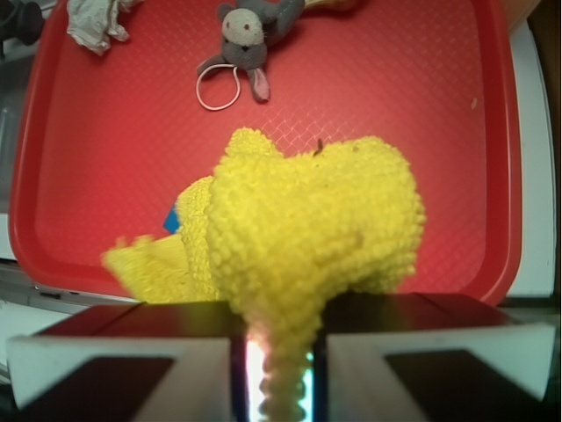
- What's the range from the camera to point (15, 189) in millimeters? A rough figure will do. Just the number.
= 242
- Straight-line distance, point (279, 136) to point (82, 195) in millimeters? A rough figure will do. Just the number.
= 181
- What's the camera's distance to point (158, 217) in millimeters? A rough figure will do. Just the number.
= 239
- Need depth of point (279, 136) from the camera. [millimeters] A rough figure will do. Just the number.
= 230
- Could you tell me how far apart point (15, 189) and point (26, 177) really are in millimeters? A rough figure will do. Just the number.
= 15
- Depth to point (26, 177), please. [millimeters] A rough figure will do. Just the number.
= 247
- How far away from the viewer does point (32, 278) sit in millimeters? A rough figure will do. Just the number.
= 237
